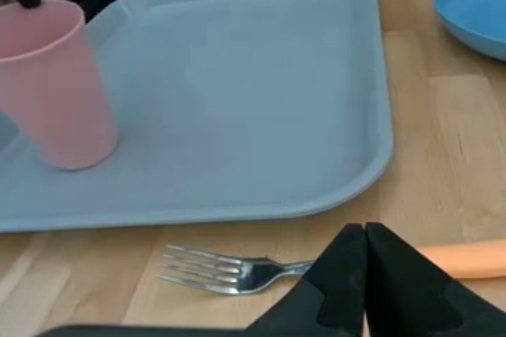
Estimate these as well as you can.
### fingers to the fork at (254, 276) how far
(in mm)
150 mm.

